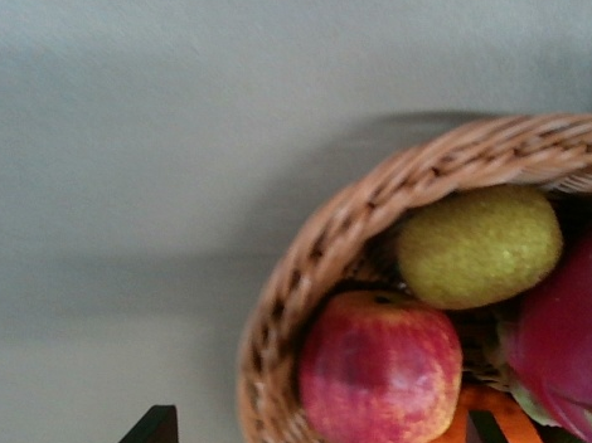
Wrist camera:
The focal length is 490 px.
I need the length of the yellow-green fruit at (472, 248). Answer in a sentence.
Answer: Judging from the image, the yellow-green fruit at (472, 248) is about 6.3 cm long.
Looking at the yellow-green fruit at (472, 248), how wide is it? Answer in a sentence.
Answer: From the image, the width of the yellow-green fruit at (472, 248) is estimated at 4.4 cm.
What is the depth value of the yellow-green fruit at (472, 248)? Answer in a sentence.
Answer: The camera is separated from the yellow-green fruit at (472, 248) by 18.1 cm.
